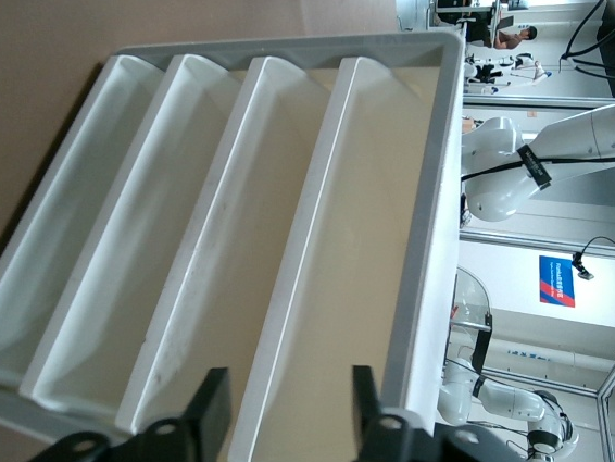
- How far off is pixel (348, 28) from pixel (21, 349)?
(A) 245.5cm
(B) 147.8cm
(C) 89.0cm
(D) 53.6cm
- C
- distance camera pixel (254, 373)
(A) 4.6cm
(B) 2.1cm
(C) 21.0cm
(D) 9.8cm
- C
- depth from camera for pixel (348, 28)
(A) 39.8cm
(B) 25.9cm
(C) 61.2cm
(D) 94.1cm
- D
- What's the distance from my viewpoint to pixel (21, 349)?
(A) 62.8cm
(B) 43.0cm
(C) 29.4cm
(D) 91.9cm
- C
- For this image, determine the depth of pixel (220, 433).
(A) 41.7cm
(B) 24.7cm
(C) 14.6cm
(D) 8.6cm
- C
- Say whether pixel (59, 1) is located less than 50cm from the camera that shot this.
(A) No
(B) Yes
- B
